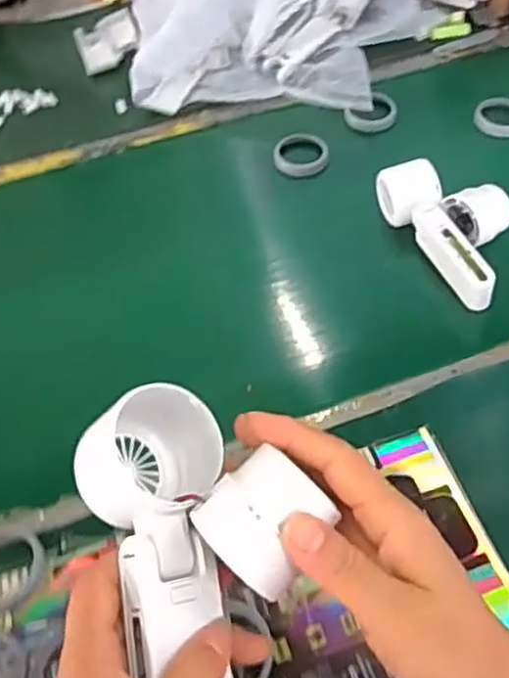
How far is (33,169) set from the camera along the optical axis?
0.810 m

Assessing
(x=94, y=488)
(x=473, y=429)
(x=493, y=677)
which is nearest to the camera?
(x=493, y=677)

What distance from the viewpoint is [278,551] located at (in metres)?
0.310

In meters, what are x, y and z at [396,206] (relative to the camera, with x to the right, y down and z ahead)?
(0.138, -0.128, 0.687)

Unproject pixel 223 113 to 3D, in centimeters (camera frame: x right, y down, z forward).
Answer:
(-3.6, -26.6, 83.4)

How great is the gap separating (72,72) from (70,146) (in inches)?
5.34

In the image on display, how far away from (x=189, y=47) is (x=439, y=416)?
0.547m

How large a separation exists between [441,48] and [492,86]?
0.319 feet

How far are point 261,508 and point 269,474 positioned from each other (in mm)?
16

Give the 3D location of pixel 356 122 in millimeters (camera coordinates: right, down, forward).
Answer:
(119, -251, 815)

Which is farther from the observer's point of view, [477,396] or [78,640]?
[477,396]

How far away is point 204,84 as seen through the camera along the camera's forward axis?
84.4cm

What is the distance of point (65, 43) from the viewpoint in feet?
3.084

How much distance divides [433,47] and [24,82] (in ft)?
1.720

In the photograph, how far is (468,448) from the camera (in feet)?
1.786

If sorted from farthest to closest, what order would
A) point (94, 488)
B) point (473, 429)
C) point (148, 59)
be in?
point (148, 59), point (473, 429), point (94, 488)

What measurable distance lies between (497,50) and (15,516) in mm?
790

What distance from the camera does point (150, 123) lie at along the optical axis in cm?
83.9

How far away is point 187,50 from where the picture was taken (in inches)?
33.31

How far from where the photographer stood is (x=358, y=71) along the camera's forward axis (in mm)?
829

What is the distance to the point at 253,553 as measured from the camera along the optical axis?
1.017 ft

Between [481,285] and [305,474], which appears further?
[481,285]
